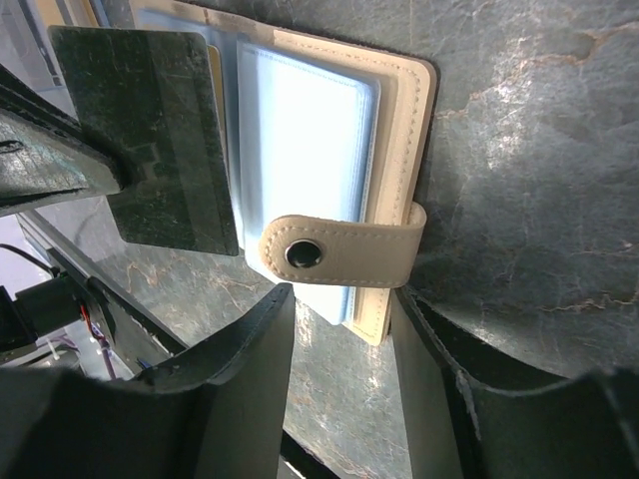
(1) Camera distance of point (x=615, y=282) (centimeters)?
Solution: 9.7 centimeters from the camera.
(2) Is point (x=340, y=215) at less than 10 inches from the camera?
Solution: yes
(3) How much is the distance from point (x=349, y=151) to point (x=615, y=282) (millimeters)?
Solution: Somewhere around 79 millimeters.
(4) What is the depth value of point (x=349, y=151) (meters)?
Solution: Roughly 0.132 meters.
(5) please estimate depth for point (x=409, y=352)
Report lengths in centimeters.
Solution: Depth: 10.5 centimeters.
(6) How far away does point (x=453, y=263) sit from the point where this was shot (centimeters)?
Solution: I'd estimate 12.9 centimeters.
